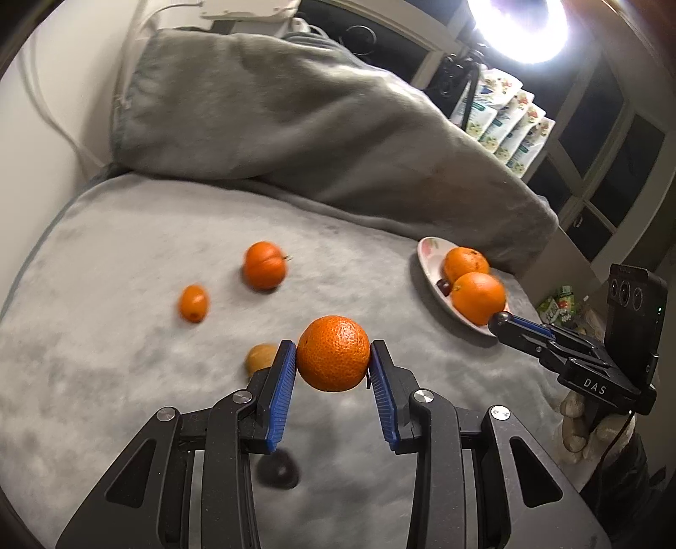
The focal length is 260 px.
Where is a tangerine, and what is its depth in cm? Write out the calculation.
Position in the image: (264, 265)
Edges: (261, 291), (269, 242)
Size in pixels = sqrt((269 - 261)^2 + (291 - 242)^2) = 50 px
Actual size ≈ 4.2 cm
Distance from the camera = focal length * actual size / size in pixels = 260 * 4.2 / 50 = 21.8 cm
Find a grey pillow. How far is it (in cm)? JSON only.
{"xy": [295, 126], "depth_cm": 25.9}
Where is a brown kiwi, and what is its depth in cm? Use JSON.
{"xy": [260, 357], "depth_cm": 16.1}
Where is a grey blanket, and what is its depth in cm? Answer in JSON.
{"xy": [126, 253], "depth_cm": 17.8}
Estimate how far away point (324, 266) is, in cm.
27.6
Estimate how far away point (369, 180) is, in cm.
33.8
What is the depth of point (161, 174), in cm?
25.6
